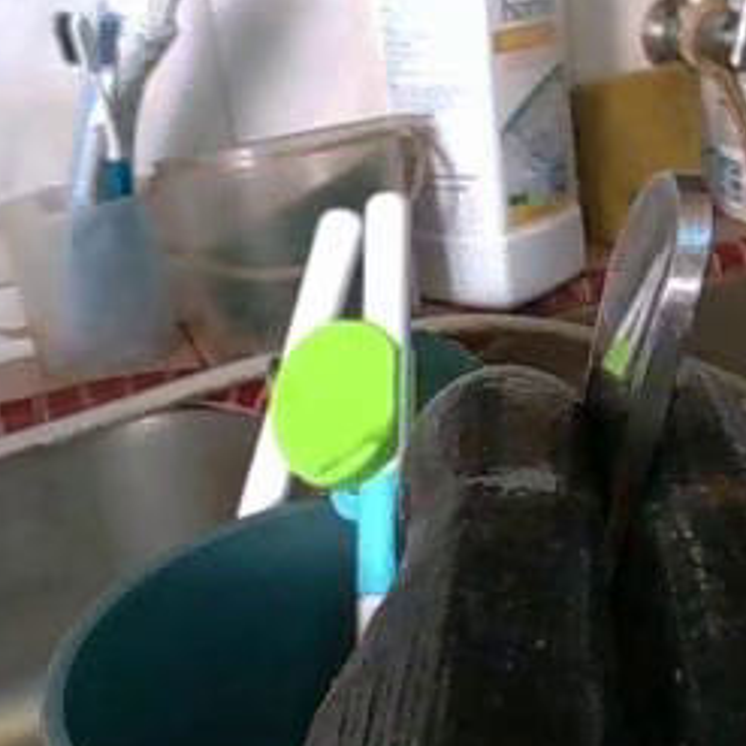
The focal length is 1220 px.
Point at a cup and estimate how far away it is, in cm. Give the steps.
Pixel: (92, 267)
Endpoints: (44, 188), (79, 372)
Span in the image = √((79 − 44)² + (372 − 188)²) = 187 px
Physical span ≈ 8.7 cm
Depth = focal length × physical span ÷ span in the image = 1220 × 8.7 ÷ 187 = 56.8 cm
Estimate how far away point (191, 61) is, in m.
0.61
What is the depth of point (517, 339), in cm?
58.4
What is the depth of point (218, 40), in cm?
61.1
